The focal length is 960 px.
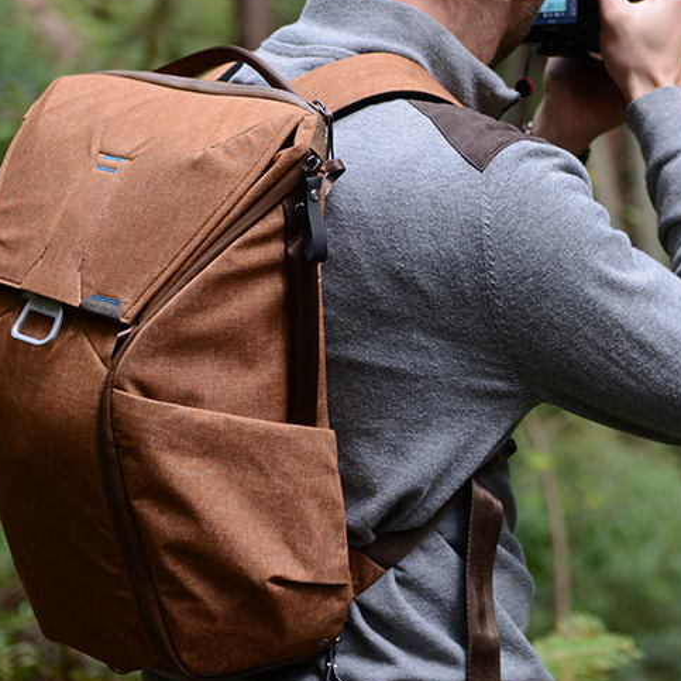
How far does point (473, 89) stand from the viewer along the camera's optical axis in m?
1.33

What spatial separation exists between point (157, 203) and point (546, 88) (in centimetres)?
83

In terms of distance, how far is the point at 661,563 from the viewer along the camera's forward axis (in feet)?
25.8

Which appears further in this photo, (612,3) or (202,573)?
(612,3)

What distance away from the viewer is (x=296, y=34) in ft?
4.30

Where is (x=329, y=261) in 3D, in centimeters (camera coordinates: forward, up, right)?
(111, 9, -1)

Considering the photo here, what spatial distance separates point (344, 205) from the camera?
108cm

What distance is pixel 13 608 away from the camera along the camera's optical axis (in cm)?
339

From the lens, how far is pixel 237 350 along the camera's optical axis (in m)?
1.03

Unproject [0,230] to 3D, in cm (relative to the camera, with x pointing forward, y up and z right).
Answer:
(115, 13, -40)

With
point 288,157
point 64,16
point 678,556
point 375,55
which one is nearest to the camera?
point 288,157

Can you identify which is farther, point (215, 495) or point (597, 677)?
point (597, 677)

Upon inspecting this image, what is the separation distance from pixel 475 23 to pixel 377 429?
59cm

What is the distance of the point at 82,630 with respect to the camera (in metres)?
1.16

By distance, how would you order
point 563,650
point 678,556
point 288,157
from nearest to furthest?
point 288,157 < point 563,650 < point 678,556

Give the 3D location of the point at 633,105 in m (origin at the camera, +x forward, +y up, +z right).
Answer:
(1.32, 0.34, 0.42)

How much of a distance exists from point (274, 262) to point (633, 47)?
0.69m

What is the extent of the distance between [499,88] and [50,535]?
0.84 metres

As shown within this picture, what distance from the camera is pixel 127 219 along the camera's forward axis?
3.39ft

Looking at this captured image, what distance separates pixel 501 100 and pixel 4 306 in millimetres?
744

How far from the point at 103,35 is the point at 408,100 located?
10888mm

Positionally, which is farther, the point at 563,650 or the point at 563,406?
the point at 563,650

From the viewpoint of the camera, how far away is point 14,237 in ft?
3.69
